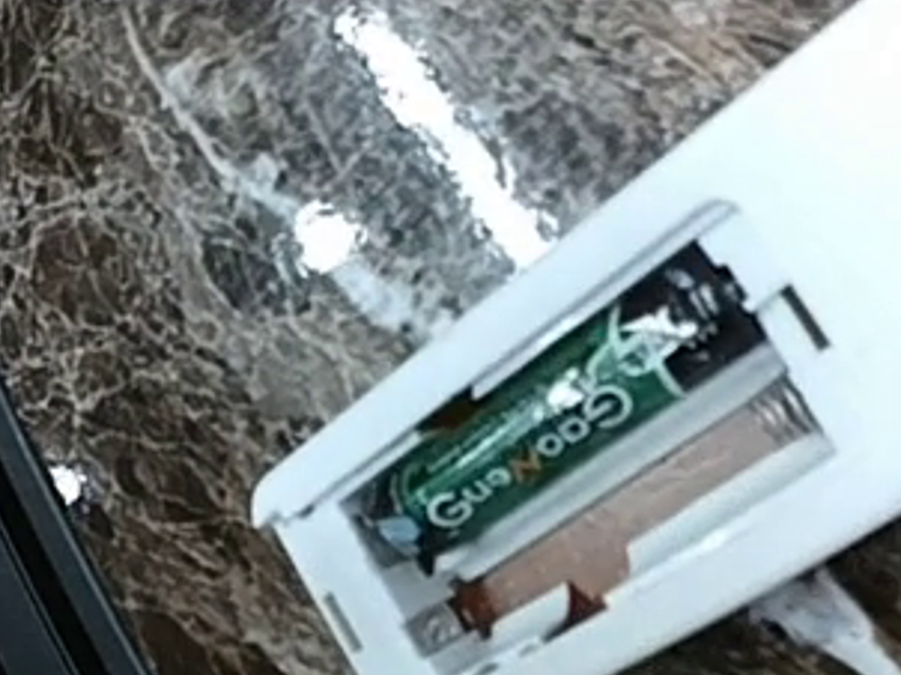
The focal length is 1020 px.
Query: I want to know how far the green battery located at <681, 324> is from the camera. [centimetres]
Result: Approximately 8.4 cm.
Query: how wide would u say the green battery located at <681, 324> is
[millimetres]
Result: Probably around 10 mm.
